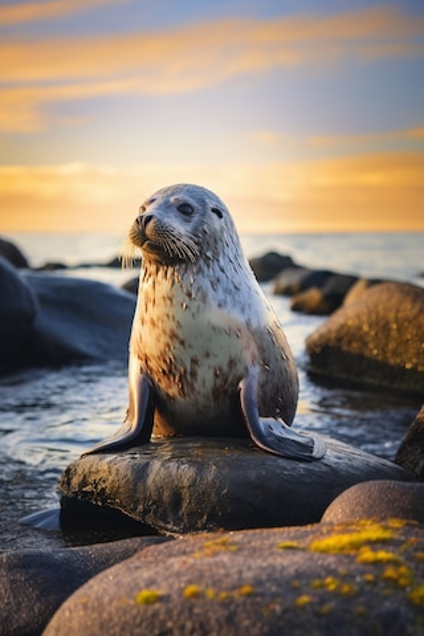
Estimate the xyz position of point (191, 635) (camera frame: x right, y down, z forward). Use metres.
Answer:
(-0.06, 0.89, 2.80)

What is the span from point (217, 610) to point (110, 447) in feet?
10.1

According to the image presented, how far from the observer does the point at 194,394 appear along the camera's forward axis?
592 centimetres

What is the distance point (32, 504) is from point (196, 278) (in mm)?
1793

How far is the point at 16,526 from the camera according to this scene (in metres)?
5.78

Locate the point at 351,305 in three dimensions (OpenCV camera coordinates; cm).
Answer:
(177, -16, 1278)

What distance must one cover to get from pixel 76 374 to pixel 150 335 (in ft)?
21.1

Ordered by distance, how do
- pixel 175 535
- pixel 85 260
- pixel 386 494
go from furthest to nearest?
pixel 85 260 → pixel 175 535 → pixel 386 494

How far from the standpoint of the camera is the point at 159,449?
226 inches

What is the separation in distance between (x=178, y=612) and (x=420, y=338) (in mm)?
8928

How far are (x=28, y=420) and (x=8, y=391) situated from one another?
6.14 ft

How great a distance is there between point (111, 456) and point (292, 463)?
106 cm

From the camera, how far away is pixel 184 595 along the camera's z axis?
9.55 ft

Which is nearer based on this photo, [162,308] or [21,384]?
[162,308]

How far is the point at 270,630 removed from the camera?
276cm

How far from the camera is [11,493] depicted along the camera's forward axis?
6556 mm

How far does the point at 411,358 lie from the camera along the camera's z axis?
11.5 m

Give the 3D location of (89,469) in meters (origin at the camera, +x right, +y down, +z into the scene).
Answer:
(-0.72, 0.89, 5.84)

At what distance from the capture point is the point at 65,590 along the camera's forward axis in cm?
384

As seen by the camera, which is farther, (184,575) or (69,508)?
(69,508)

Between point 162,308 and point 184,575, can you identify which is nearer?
point 184,575

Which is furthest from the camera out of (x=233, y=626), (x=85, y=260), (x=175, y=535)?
(x=85, y=260)

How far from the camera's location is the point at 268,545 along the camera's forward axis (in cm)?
333
